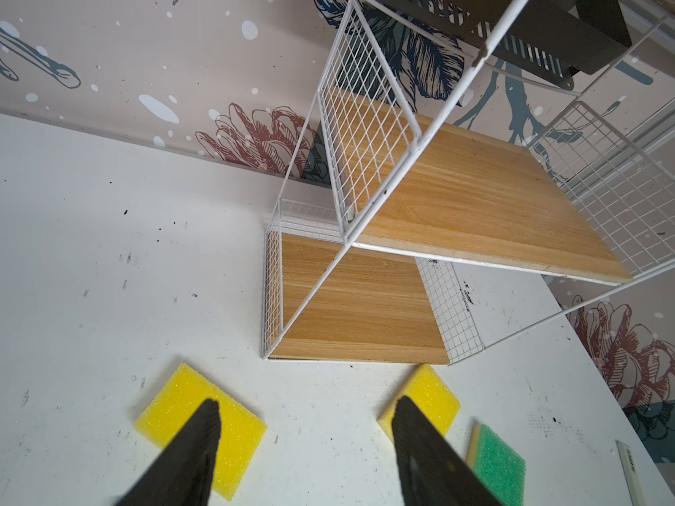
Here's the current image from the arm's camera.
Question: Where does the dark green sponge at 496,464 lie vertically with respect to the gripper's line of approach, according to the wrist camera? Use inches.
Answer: down by 12.6

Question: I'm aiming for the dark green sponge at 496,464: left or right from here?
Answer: right

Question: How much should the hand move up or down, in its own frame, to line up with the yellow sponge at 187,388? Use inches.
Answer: down by 6.8

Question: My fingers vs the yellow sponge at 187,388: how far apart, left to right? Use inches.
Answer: left by 4.8

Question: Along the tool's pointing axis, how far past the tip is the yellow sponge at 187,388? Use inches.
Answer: 5.7

